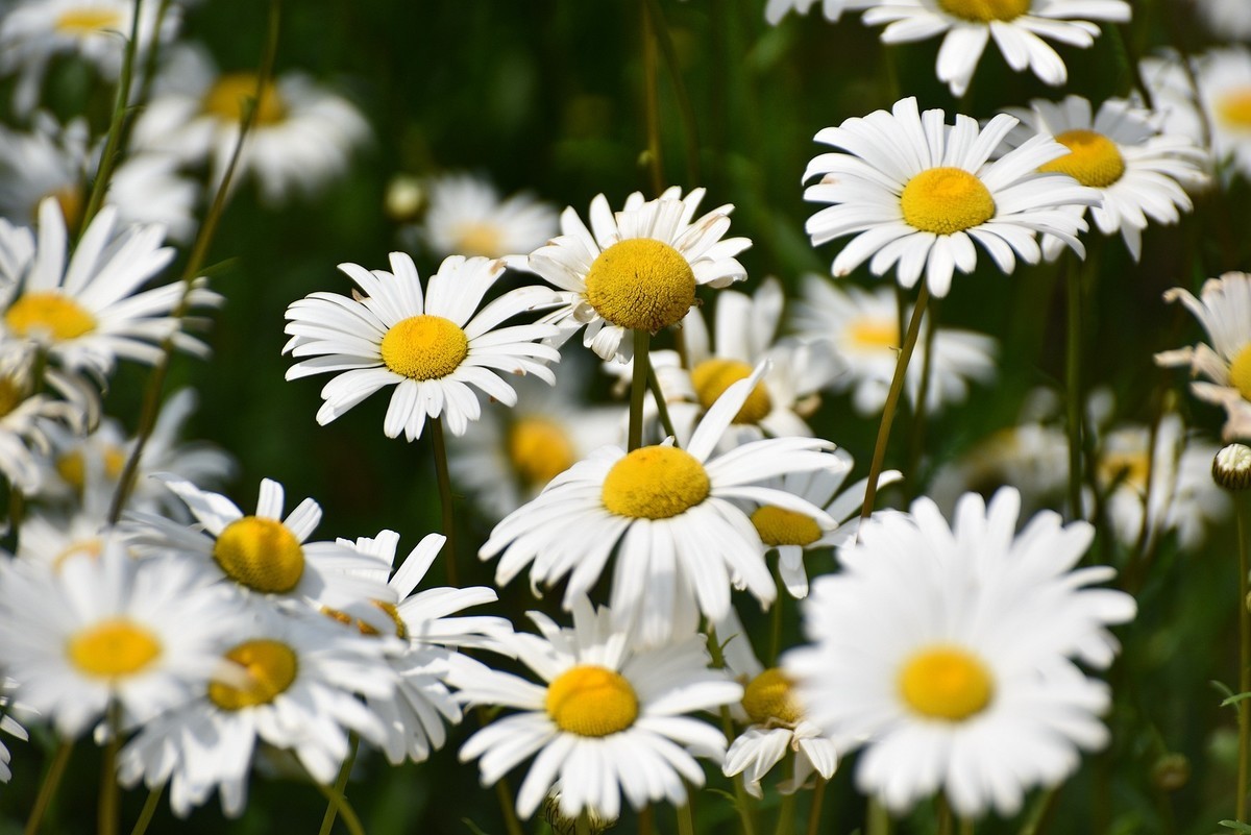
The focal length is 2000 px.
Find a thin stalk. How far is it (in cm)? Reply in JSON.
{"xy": [894, 400], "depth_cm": 28.7}
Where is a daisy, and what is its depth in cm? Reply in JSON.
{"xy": [661, 524], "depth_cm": 27.6}
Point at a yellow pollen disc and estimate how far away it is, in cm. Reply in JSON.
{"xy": [640, 284], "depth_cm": 29.8}
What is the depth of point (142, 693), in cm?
24.0
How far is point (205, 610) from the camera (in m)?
0.252
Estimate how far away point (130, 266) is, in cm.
29.6
